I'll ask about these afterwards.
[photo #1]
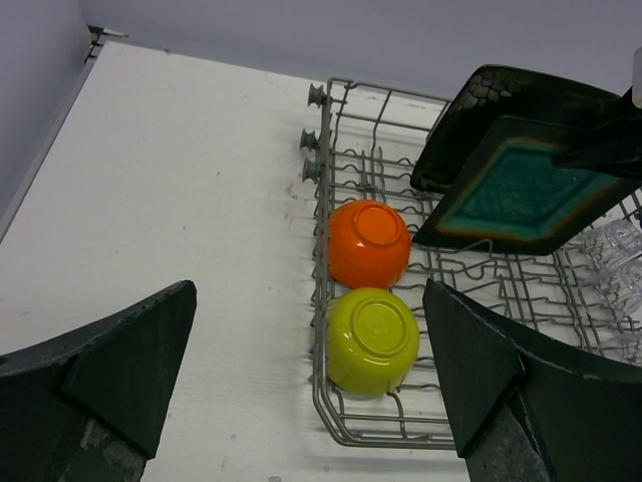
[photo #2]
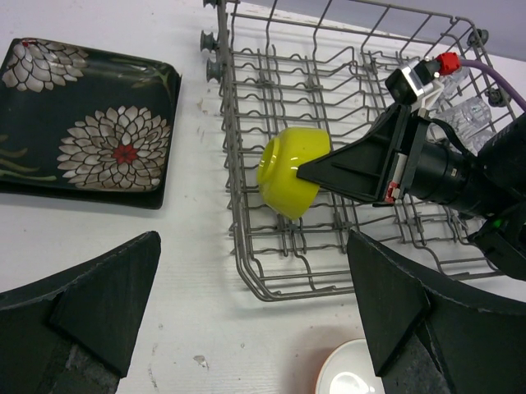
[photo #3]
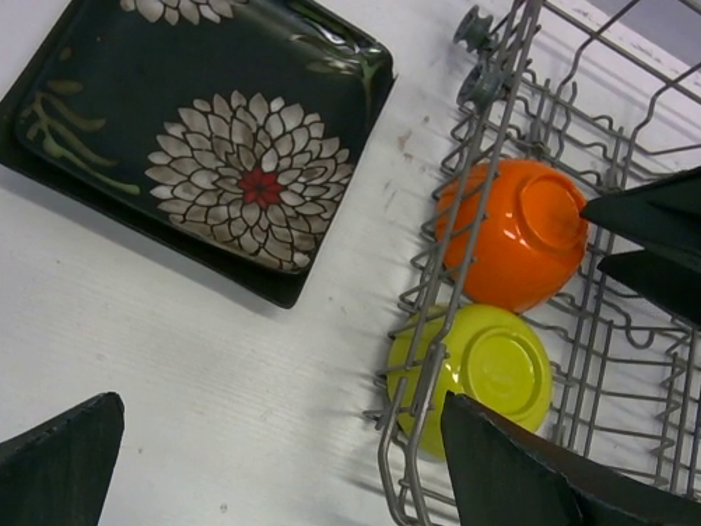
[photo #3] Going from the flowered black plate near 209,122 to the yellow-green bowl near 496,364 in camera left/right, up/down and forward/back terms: 7 in right, 6 in down and 1 in back.
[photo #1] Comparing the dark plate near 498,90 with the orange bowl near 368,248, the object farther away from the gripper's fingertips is the dark plate.
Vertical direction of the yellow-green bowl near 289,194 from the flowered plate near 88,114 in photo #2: down
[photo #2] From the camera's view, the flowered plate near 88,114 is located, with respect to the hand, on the left.
